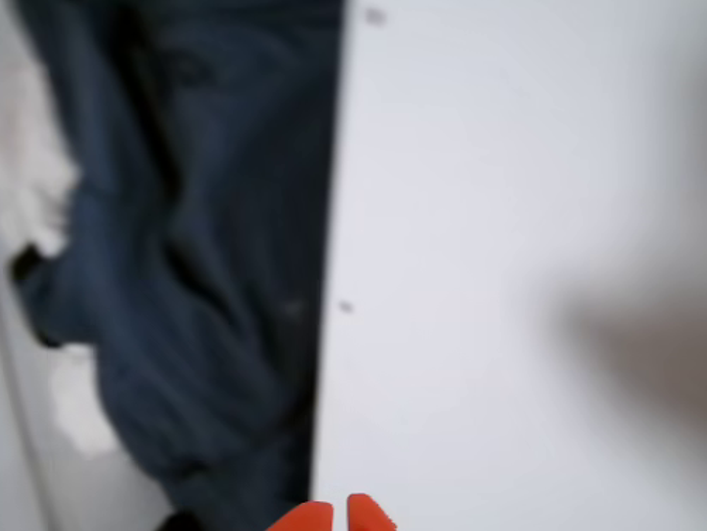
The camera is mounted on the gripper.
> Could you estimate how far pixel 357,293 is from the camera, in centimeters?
about 23.6 centimeters
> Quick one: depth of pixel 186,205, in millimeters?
about 319 millimeters
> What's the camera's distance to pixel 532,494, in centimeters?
about 18.4 centimeters
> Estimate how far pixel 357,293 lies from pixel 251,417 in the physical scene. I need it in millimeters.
about 192 millimeters
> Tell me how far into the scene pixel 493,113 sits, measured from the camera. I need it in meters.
about 0.161 meters
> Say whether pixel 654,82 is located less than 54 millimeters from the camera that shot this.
no
